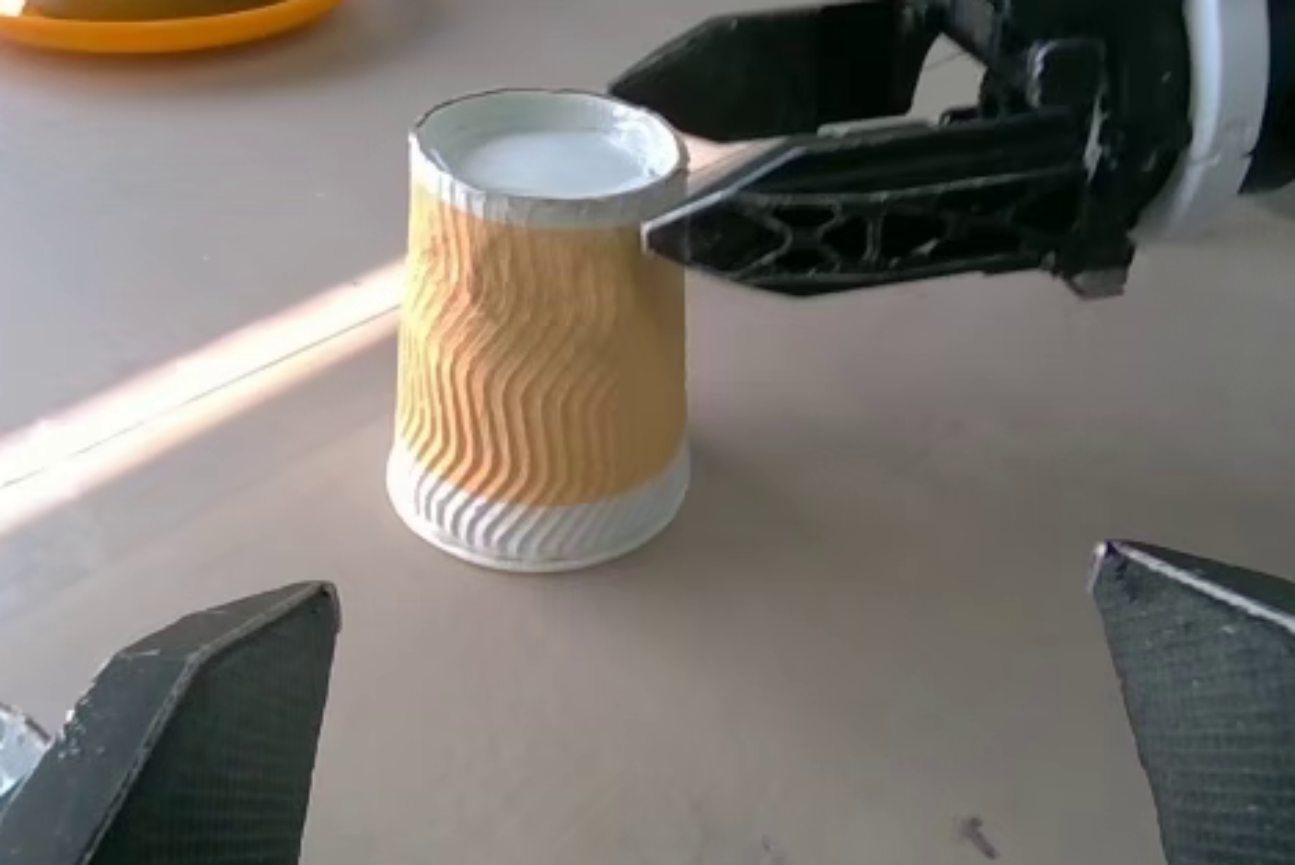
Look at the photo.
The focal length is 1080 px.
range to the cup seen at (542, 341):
0.225 meters.
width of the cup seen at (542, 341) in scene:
0.063 meters.
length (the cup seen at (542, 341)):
0.106 meters.
